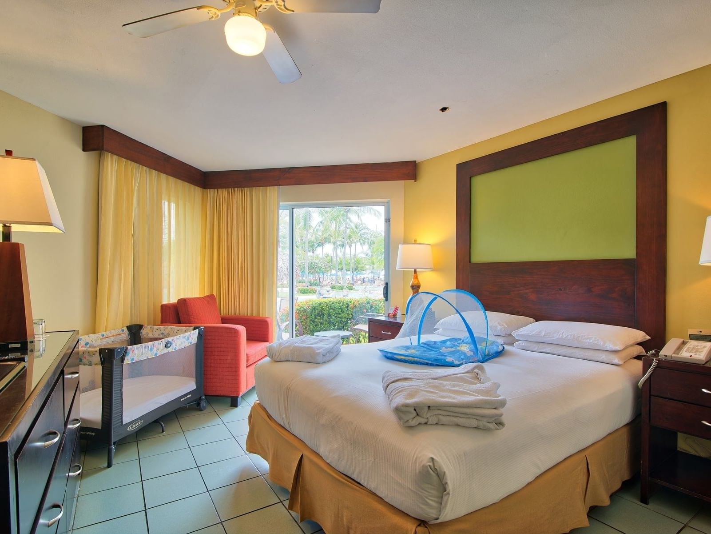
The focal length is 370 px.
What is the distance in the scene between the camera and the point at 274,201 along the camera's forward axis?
179 inches

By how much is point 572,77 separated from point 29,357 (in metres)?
3.19

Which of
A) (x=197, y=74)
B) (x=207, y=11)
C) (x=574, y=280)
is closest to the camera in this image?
(x=207, y=11)

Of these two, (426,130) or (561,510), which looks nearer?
(561,510)

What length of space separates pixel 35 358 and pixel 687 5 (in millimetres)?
3188

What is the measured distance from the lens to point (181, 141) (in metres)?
3.56

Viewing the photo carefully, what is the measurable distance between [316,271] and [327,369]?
2.72 m

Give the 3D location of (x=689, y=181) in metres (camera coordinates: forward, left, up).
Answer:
(2.32, -2.07, 0.53)

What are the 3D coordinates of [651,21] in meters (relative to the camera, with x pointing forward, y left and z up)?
(1.85, -1.46, 1.21)

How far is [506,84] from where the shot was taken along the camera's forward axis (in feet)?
8.07

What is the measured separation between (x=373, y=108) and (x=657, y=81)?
188 centimetres

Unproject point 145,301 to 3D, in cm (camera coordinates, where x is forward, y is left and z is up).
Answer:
(373, 210, -35)

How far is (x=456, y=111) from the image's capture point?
114 inches

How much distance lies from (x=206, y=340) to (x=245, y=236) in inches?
64.4

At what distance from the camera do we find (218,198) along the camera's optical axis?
4688 mm

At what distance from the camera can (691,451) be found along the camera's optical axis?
7.54 ft

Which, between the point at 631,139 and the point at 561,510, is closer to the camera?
the point at 561,510

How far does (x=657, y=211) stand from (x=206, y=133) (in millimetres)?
3517

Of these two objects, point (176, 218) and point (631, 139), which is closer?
point (631, 139)

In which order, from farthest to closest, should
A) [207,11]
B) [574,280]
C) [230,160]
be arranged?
[230,160]
[574,280]
[207,11]

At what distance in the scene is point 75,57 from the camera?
211cm

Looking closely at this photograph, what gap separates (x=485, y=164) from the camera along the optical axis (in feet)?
11.4

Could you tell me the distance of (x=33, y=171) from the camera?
1733 mm
